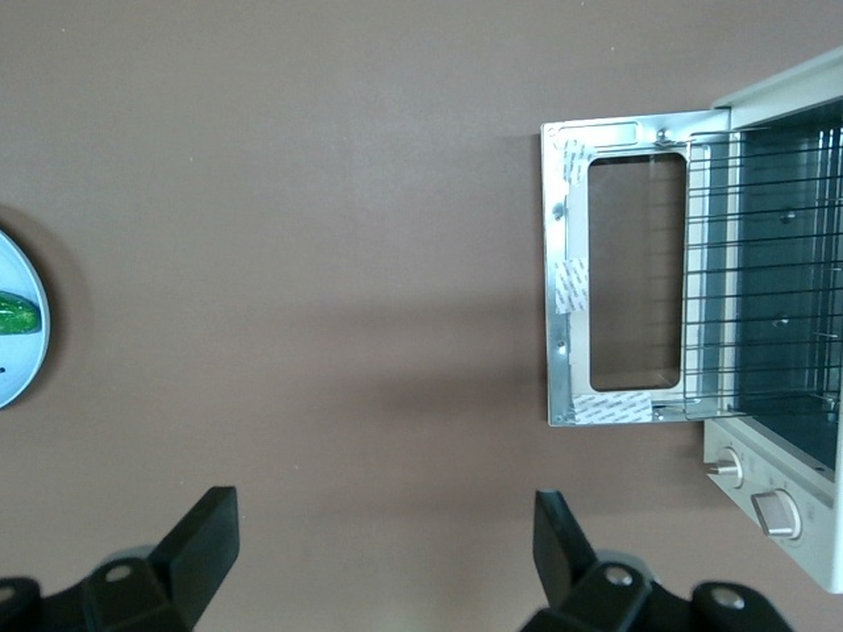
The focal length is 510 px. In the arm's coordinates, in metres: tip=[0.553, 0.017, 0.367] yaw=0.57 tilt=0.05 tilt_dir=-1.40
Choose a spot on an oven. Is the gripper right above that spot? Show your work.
Oven: at (694, 223)
Going straight down, the gripper lands at: (426, 306)
Gap right in the image ≈ 0.250 m
Gap up in the image ≈ 0.079 m
Image right, in the arm's axes = (cos(yaw), sin(yaw)) = (cos(0.57), sin(0.57)) = (0.842, 0.540)
Image up, in the arm's axes = (-sin(yaw), cos(yaw)) = (-0.540, 0.842)
Move = gap right · image right + gap up · image up = 0.250 · (0.842, 0.540) + 0.079 · (-0.540, 0.842) = (0.168, 0.202) m
Goal = tip + move = (0.553, 0.017) + (0.168, 0.202) = (0.721, 0.219) m
Length of the move = √(0.168² + 0.202²) = 0.263 m
Lined up (within 0.02 m)? 0.263 ≥ 0.02, so no
